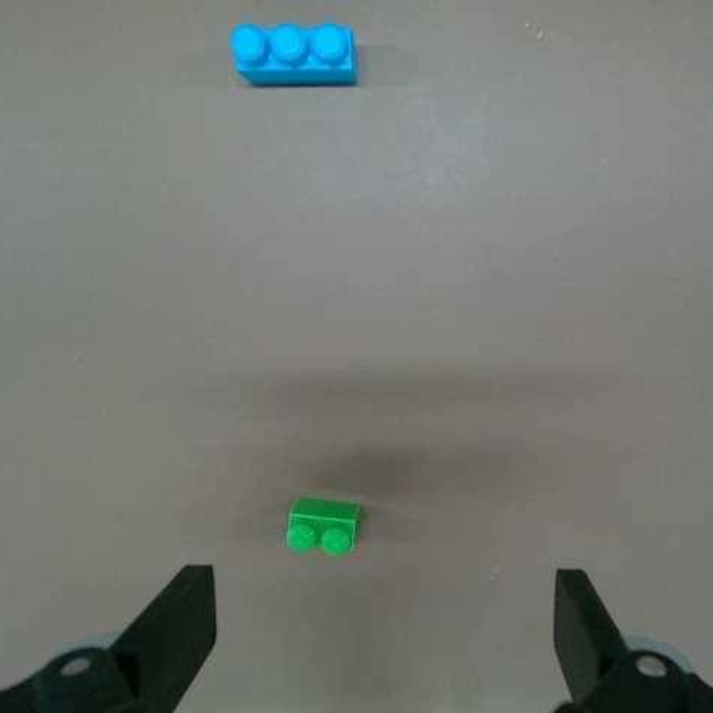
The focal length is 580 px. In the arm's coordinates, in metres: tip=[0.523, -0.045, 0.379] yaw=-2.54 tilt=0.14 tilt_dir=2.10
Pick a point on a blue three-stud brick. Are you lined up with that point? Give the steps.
Blue three-stud brick: pixel (288, 52)
Spot straight below the gripper: (416, 338)
Offset right in the picture ≈ -0.095 m
Offset up in the picture ≈ 0.239 m
Picture right, in the arm's axes = (cos(yaw), sin(yaw)) = (cos(-2.54), sin(-2.54)) = (-0.824, -0.566)
Picture up, in the arm's axes = (-sin(yaw), cos(yaw)) = (0.566, -0.824)
Move = offset right · picture right + offset up · picture up = -0.095 · (-0.824, -0.566) + 0.239 · (0.566, -0.824) = (0.214, -0.143) m
New position = tip + move = (0.523, -0.045) + (0.214, -0.143) = (0.737, -0.188) m
Distance to move = √(0.214² + (-0.143)²) = 0.257 m
Lined up (within 0.02 m)? 0.257 ≥ 0.02, so no
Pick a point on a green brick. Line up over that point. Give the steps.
Green brick: pixel (324, 523)
Spot straight below the gripper: (416, 338)
Offset right in the picture ≈ -0.088 m
Offset up in the picture ≈ -0.167 m
Picture right, in the arm's axes = (cos(yaw), sin(yaw)) = (cos(-2.54), sin(-2.54)) = (-0.824, -0.566)
Picture up, in the arm's axes = (-sin(yaw), cos(yaw)) = (0.566, -0.824)
Move = offset right · picture right + offset up · picture up = -0.088 · (-0.824, -0.566) + (-0.167) · (0.566, -0.824) = (-0.022, 0.187) m
New position = tip + move = (0.523, -0.045) + (-0.022, 0.187) = (0.501, 0.142) m
Distance to move = √((-0.022)² + 0.187²) = 0.188 m
Lined up before moving (within 0.02 m)? 0.188 ≥ 0.02, so no
